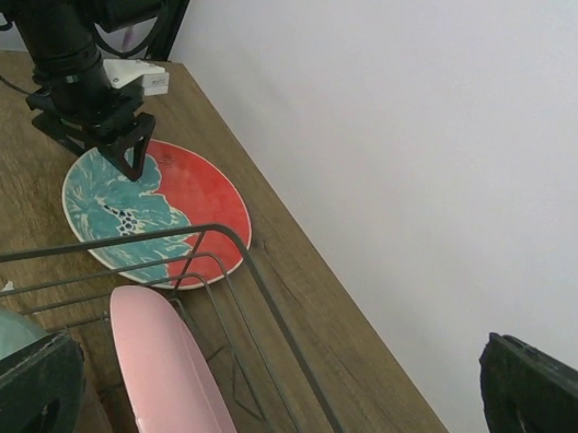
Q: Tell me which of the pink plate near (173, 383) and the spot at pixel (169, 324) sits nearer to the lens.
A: The pink plate near (173, 383)
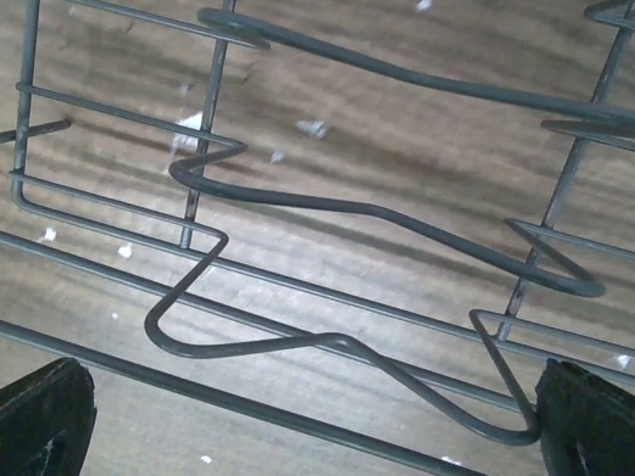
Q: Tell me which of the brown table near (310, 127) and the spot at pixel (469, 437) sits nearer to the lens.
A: The brown table near (310, 127)
